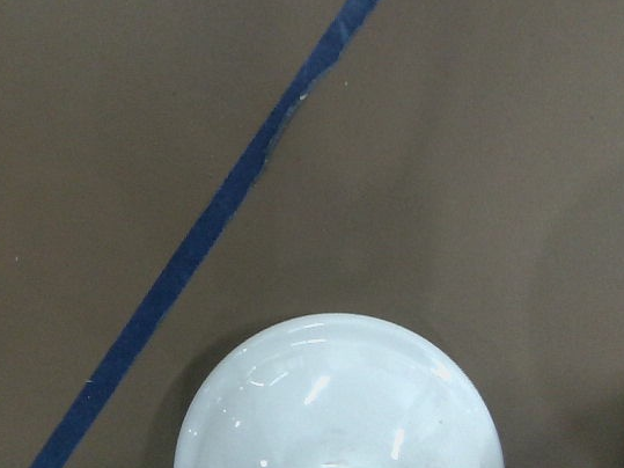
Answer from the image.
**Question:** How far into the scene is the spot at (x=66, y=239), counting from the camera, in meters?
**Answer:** 0.188 meters, roughly.

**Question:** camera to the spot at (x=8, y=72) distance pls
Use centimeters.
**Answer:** 18.8 centimeters, roughly.

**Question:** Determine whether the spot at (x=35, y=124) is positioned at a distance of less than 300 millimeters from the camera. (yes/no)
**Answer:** yes

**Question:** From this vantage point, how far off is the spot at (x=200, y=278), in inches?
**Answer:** Around 7.4 inches.

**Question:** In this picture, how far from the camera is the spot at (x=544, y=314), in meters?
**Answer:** 0.186 meters from the camera.

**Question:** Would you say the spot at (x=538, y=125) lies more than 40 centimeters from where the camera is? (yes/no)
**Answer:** no

